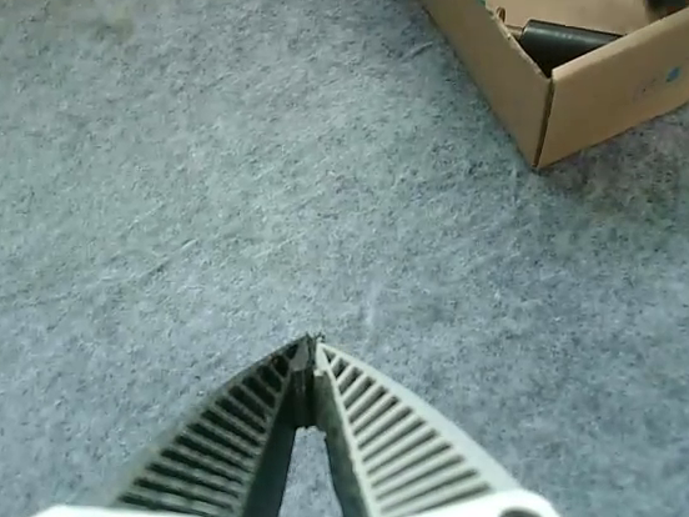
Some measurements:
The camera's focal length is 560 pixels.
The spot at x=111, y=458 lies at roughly 8.0 inches from the camera.
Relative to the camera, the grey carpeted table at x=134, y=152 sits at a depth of 10.0 inches.
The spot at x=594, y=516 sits 6.4 inches from the camera.
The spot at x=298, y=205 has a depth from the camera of 8.9 inches.
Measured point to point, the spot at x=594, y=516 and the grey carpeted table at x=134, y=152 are 8.9 inches apart.
